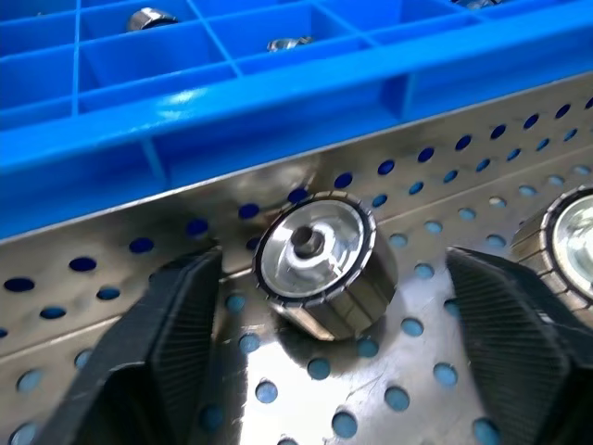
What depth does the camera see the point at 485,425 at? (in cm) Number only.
8.6
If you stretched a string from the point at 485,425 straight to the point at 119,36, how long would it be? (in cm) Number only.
18.6
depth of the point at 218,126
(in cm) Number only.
8.8
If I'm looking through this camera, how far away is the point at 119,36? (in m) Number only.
0.150
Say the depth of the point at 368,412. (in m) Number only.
0.089
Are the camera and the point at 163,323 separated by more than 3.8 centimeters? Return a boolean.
True
